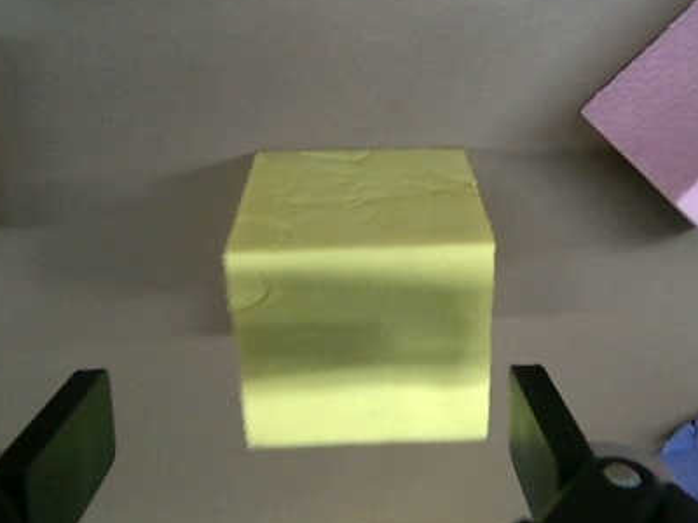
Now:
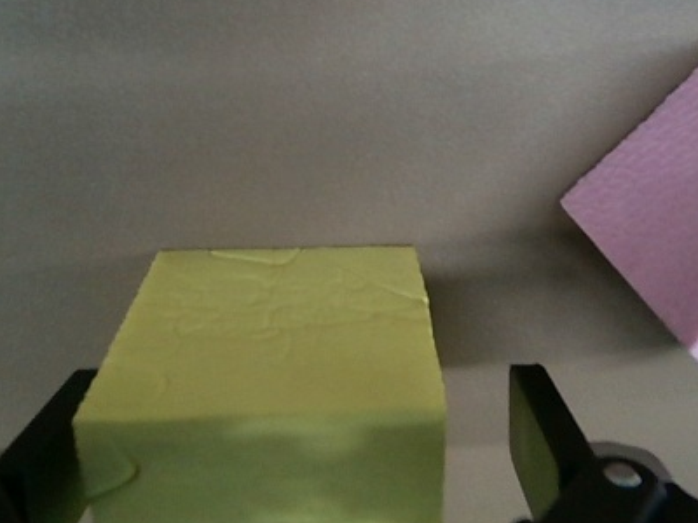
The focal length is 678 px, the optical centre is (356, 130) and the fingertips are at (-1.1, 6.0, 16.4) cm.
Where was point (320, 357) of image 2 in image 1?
[400, 217]
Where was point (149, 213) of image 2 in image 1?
[249, 122]
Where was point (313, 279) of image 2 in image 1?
[384, 169]
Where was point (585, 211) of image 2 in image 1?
[601, 116]
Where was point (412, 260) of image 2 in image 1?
[462, 157]
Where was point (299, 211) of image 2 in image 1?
[369, 120]
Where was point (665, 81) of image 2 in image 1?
[669, 12]
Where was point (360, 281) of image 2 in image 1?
[421, 170]
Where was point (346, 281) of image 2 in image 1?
[411, 170]
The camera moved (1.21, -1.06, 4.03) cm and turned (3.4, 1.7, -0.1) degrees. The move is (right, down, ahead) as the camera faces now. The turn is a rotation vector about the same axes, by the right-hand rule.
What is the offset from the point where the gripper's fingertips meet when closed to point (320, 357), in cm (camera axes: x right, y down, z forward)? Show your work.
Match in image 1: (400, 217)
Lens distortion: small
With the camera's turn undone = (400, 217) rotated by (-3.4, -1.7, 0.1) degrees = (380, 258)
Disparity in y = 258 - 357 = -99 px
Pixels from centre = 258 - 130 = 128 px
Depth = (focal length * move down - pixels from centre * move ahead) / disparity = (678 * (-1.06) - 128 * 4.03) / (-99) = (-718.68 - 515.84) / (-99) = -1234.52 / (-99) = 12.5 cm
Right of the camera = (x - centre x) * depth / focal length = (320 - 356) * 12.5 / 678 = -0.7 cm
Down from the camera = (y - centre y) * depth / focal length = (357 - 130) * 12.5 / 678 = 4.2 cm
From the fingertips = (right, down, depth) - fingertips = (-0.7, 4.2, 12.5) - (-1.1, 6.0, 16.4) = (0.4, -1.8, -3.9) cm
Between the fingers? no
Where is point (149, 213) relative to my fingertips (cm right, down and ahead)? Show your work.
Match in image 1: (249, 122)
Lens distortion: small
With the camera's turn undone = (249, 122) rotated by (-3.4, -1.7, 0.1) degrees = (228, 162)
Disparity in x = 228 - 149 = 79 px
Pixels from centre = 228 - 356 = -128 px
Depth = (focal length * move right - pixels from centre * move ahead) / disparity = (678 * 1.21 - (-128) * 4.03) / 79 = (820.38 - (-515.84)) / 79 = 1336.22 / 79 = 16.9 cm
Right of the camera = (x - centre x) * depth / focal length = (149 - 356) * 16.9 / 678 = -5.2 cm
Down from the camera = (y - centre y) * depth / focal length = (213 - 130) * 16.9 / 678 = 2.1 cm
From the fingertips = (right, down, depth) - fingertips = (-5.2, 2.1, 16.9) - (-1.1, 6.0, 16.4) = (-4.1, -3.9, 0.5) cm
Between the fingers? no
